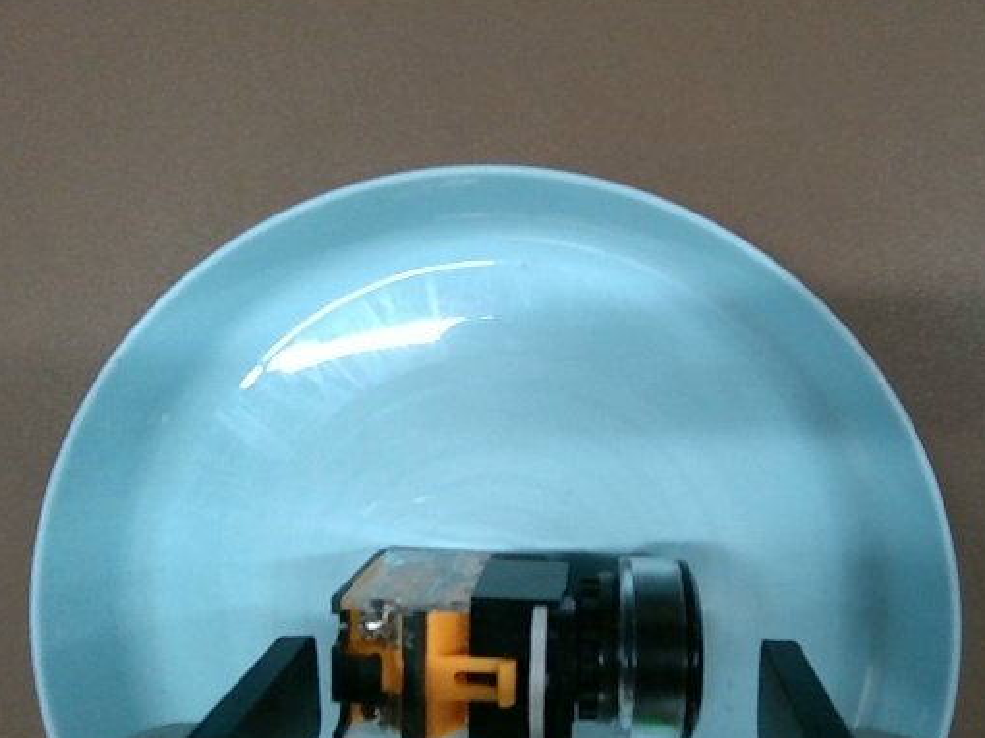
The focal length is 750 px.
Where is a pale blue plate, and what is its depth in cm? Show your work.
Location: (449, 356)
Edges: (45, 510), (943, 510)
Apparent size = 943 - 45 = 898 px
True size ≈ 17.7 cm
Depth = focal length * true size / apparent size = 750 * 17.7 / 898 = 14.8 cm
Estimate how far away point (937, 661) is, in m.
0.15
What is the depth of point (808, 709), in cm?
12.3
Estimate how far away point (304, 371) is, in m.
0.16
